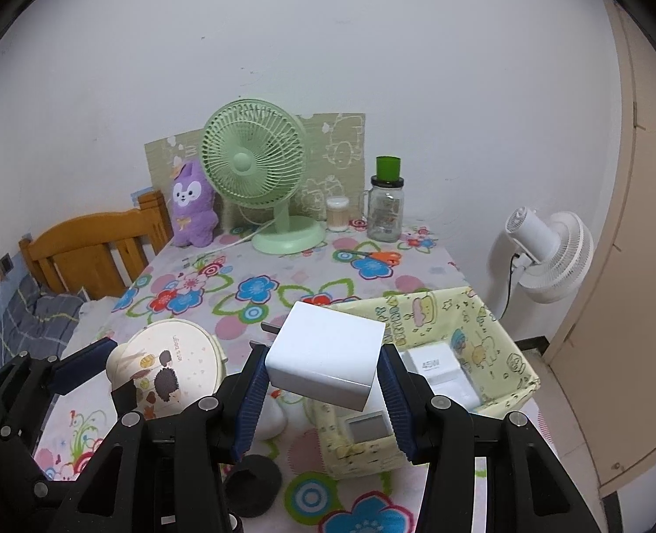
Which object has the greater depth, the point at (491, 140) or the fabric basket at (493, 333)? The point at (491, 140).
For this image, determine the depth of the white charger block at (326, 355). 0.107 m.
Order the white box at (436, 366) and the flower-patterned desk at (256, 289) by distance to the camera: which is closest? The white box.
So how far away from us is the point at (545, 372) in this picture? 0.977 m.
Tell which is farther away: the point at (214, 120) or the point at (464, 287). The point at (214, 120).
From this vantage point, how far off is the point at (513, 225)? 0.603 m.
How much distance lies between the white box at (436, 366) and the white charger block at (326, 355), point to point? 0.218 m.
